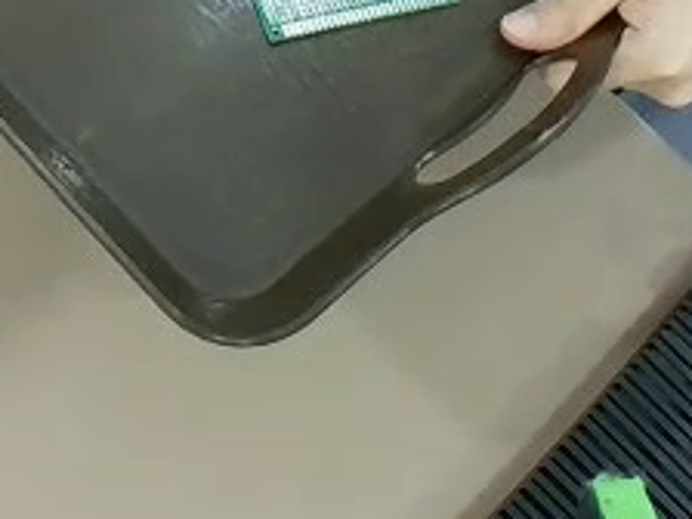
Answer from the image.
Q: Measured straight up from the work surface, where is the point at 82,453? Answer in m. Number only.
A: 0.000
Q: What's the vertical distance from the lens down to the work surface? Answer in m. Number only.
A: 0.570
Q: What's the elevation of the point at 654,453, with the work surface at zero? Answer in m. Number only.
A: 0.020
